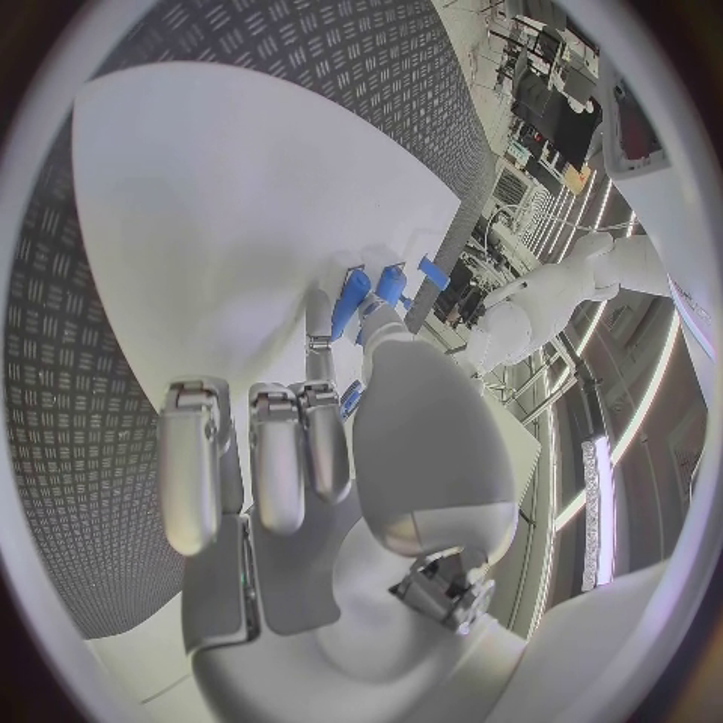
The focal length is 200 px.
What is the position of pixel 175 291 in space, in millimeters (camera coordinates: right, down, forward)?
(-67, -21, 57)

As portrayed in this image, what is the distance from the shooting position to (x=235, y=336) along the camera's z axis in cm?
9.4

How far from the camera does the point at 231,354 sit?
98 millimetres

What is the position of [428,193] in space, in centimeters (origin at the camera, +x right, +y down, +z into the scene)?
(7.4, -13.5, 17.0)

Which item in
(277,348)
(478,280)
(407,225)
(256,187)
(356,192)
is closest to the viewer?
(256,187)

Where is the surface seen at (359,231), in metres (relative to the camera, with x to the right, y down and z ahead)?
(0.003, -0.069, 0.125)

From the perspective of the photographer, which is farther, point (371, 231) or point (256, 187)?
point (371, 231)

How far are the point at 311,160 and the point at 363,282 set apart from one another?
6.2 cm

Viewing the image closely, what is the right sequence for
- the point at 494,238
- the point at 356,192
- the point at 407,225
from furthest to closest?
the point at 494,238 > the point at 407,225 > the point at 356,192

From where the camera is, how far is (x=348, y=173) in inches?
3.53

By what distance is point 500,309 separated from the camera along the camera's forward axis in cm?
28.9

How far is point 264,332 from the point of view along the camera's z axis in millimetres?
110

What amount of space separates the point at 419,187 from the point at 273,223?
142 mm

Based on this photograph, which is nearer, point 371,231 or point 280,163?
point 280,163

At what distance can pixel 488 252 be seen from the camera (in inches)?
25.20

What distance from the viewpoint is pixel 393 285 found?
0.152 meters

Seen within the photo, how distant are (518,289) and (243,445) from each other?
45.6cm

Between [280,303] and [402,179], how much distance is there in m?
0.116

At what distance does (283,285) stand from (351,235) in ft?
0.172

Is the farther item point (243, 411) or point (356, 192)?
point (243, 411)

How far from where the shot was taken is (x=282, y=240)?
0.085 m

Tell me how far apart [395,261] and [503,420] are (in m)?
1.318

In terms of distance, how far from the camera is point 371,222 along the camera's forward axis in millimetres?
130
